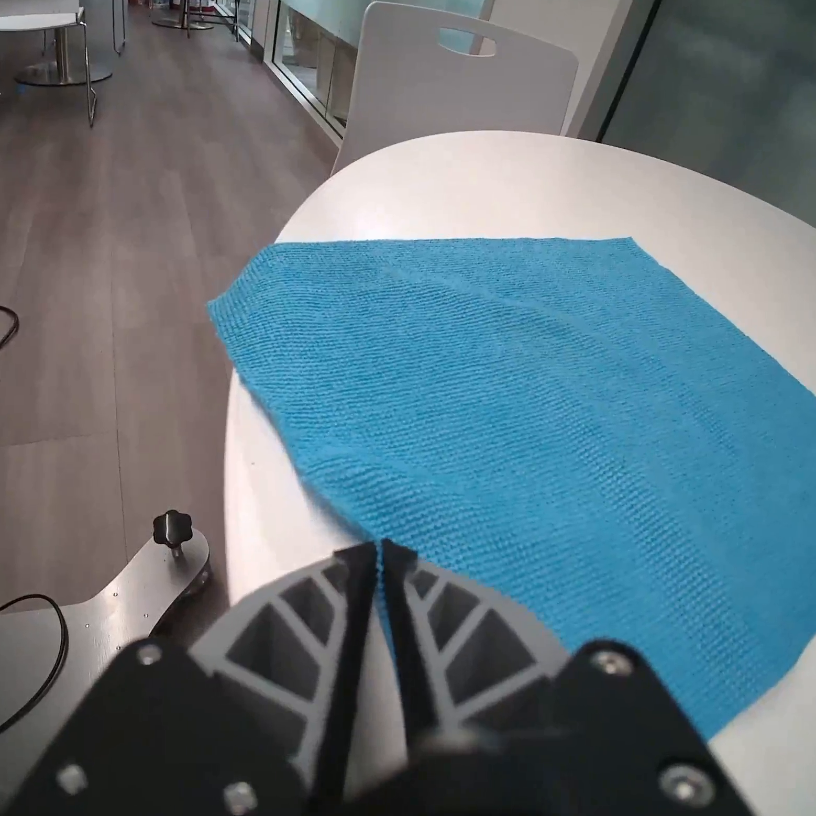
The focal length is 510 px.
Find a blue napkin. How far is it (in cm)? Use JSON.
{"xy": [540, 415], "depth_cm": 18.3}
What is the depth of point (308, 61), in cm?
312.7
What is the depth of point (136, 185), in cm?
183.7
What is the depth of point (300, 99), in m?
2.919
